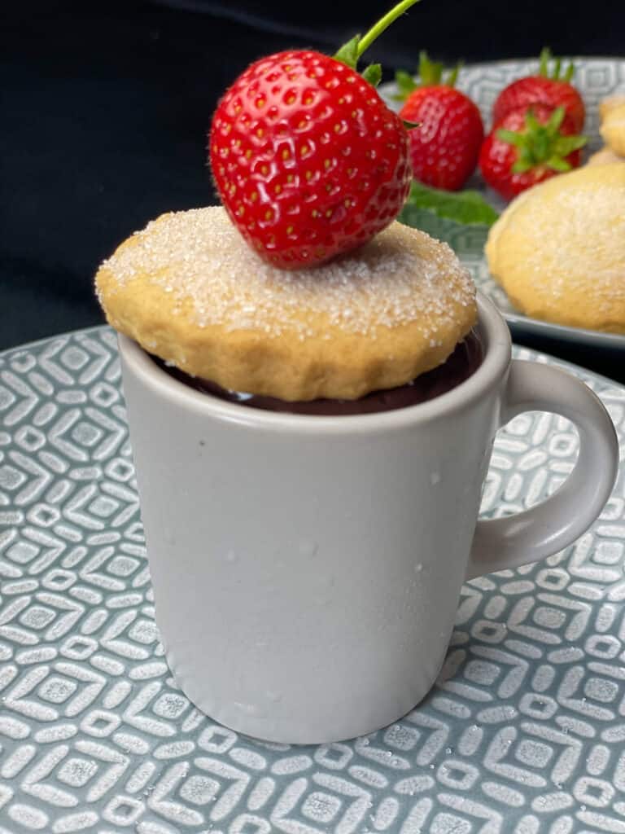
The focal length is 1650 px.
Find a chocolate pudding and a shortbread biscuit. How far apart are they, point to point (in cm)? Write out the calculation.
Chocolate pudding: pixel (370, 401), depth ≈ 25.0 cm
Shortbread biscuit: pixel (286, 309), depth ≈ 24.6 cm
Gap across the image ≈ 1.9 cm
Depth gap = 25.0 − 24.6 = 0.4 cm
Total distance = √(gap across the image² + depth gap²) = √(1.9² + 0.4²) = 1.9 cm
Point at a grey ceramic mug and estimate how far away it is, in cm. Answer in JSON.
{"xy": [336, 537], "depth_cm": 25.7}
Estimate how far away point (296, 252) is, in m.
0.249
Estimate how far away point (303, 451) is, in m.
0.247
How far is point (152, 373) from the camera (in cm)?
25.5
